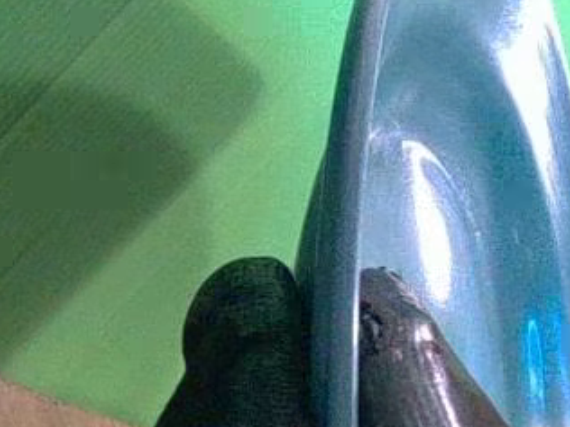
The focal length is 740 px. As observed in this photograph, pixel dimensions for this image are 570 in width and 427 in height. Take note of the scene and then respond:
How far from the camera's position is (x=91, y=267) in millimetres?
340

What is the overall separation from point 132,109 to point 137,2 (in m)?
0.045

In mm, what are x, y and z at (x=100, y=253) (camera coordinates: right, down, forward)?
(-86, 18, 337)

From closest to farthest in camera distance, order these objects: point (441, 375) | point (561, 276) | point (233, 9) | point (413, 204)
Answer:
point (441, 375)
point (413, 204)
point (561, 276)
point (233, 9)

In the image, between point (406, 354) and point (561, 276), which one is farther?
point (561, 276)

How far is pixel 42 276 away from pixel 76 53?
0.109 m

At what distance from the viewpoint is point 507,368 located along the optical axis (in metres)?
0.212

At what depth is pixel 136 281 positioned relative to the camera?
359 mm

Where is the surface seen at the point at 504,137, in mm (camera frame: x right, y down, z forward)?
(61, -21, 211)

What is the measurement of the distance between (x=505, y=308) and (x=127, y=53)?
0.555ft

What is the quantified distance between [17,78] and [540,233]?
0.622ft

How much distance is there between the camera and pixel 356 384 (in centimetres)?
6.9

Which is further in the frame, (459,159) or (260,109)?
(260,109)

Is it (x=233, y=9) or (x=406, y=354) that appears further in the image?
(x=233, y=9)

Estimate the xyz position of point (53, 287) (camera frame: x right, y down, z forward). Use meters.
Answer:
(-0.108, 0.034, 0.336)

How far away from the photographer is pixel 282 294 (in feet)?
0.263

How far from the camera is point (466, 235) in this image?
20.4cm

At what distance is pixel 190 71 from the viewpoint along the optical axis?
0.304m

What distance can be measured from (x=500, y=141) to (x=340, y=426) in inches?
6.30

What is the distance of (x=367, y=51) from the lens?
0.085 meters

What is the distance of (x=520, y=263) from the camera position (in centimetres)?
22.1

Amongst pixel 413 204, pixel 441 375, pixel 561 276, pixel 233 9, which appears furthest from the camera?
pixel 233 9
